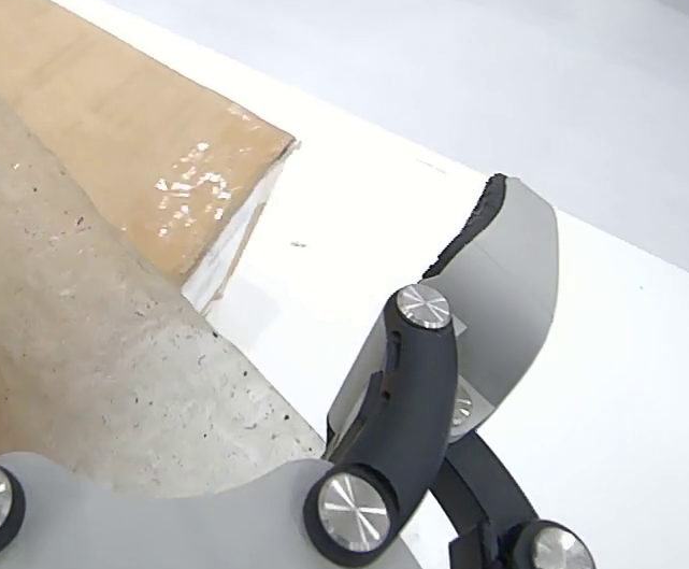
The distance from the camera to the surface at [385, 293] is 0.384 meters.
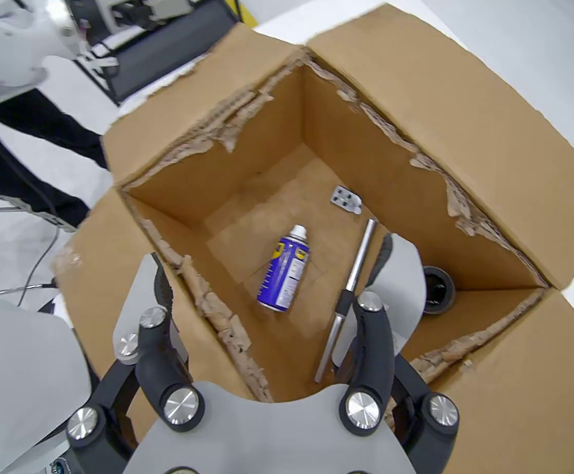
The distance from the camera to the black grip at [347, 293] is 0.330 meters.
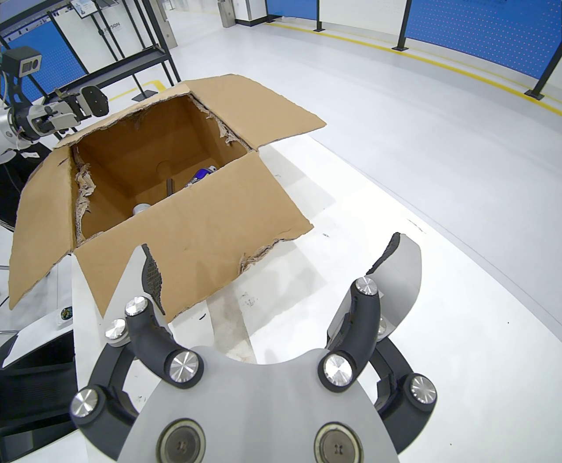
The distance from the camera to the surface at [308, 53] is 2.513 meters.
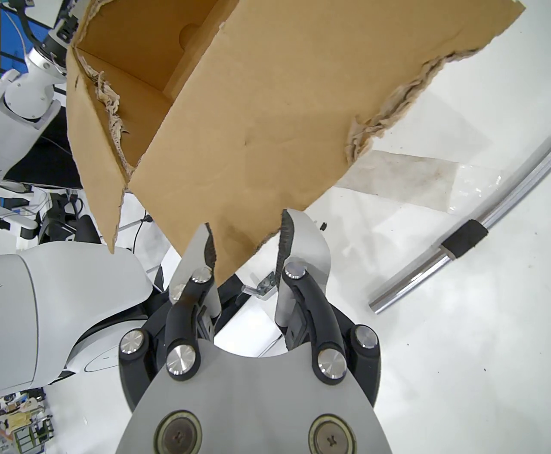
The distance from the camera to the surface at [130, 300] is 0.389 meters.
